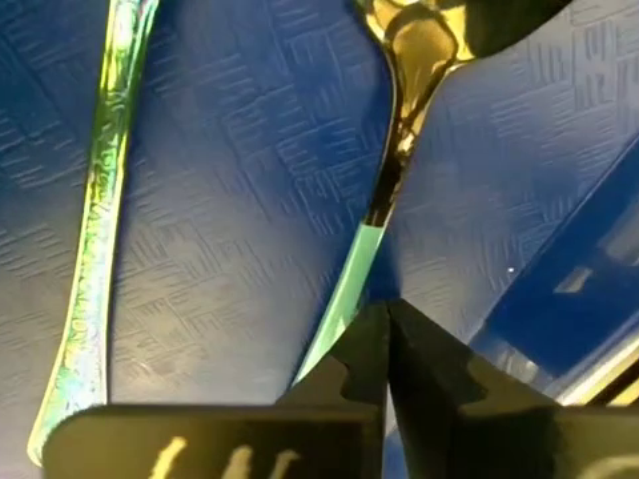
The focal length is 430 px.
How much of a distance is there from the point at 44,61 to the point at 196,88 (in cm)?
2.3

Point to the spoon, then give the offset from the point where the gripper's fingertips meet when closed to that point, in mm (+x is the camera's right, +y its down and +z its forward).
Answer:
(392,174), offset (-1, -32, -21)

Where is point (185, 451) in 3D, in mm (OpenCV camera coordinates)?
(-11, 18, 36)

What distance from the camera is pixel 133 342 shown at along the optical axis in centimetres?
11.1

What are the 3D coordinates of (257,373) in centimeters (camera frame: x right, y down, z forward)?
(-1.7, 3.8, 12.2)

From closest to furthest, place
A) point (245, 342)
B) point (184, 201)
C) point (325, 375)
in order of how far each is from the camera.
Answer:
point (325, 375) → point (184, 201) → point (245, 342)

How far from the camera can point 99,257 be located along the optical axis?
0.092 metres

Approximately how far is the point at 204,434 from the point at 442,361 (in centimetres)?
4.5

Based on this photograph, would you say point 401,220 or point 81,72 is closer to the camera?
point 81,72

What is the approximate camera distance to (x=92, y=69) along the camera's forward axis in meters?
0.072

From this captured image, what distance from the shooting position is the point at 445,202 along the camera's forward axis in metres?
0.093

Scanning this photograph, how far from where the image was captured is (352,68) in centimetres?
7.4

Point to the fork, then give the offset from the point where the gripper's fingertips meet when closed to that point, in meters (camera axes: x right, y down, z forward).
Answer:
(101, 226), offset (-0.060, -0.022, -0.020)

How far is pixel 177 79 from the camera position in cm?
7.4

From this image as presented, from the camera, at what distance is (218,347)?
0.115 m

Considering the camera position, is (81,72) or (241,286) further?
(241,286)

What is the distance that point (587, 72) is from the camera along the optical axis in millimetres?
79

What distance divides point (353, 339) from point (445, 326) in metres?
0.046

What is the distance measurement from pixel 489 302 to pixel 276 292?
57mm
